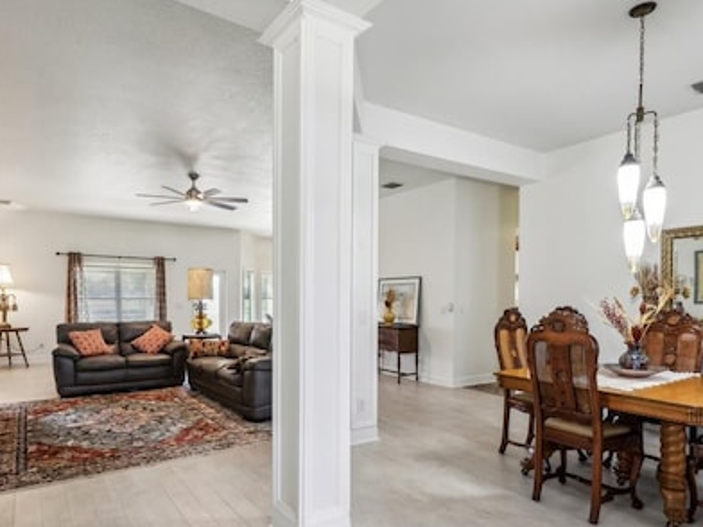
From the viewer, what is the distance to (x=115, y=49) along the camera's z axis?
9.55 feet

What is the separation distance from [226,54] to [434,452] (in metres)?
3.14

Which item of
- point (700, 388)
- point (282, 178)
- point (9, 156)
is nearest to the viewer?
point (282, 178)

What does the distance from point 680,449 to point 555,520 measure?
712 millimetres

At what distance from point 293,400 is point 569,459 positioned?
249 cm

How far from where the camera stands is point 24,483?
2.69 m

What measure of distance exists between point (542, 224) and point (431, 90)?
7.90ft

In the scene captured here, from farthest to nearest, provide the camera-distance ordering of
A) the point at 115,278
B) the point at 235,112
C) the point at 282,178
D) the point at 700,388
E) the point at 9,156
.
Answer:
1. the point at 115,278
2. the point at 9,156
3. the point at 235,112
4. the point at 700,388
5. the point at 282,178

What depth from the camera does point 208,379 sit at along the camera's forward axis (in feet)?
16.7

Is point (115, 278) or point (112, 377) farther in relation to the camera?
point (115, 278)

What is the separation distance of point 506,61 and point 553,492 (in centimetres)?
277

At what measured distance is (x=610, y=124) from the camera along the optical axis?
469cm

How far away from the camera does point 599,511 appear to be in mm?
2611

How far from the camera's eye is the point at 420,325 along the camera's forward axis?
6710 millimetres

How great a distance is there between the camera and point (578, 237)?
5170 mm

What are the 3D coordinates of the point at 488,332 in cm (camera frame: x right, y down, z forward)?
(181, 95, 664)

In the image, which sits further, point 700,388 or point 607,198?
point 607,198

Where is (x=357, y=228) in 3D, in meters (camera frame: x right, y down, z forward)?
(0.03, -0.28, 3.97)

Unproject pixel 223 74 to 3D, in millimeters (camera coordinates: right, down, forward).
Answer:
(-908, -1303, 3326)

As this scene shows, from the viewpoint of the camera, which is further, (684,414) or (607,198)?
(607,198)

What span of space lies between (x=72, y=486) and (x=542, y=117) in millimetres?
4607

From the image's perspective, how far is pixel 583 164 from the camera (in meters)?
5.17

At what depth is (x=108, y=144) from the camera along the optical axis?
4.60 metres
